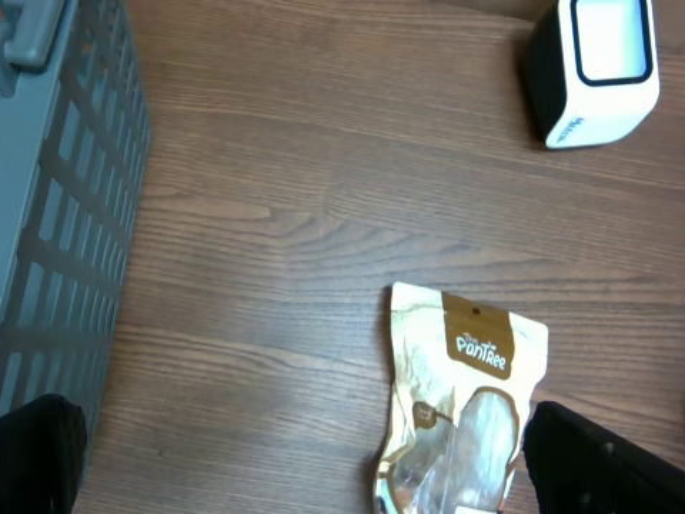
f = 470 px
To reach the grey basket at (4, 190), the brown snack pouch at (471, 349) would have to move horizontally in the image, toward the left.
The grey basket at (4, 190) is the target; the vertical direction the brown snack pouch at (471, 349) needs to travel in the image is up.
toward the grey basket at (4, 190), the camera-relative depth direction for the brown snack pouch at (471, 349): closer
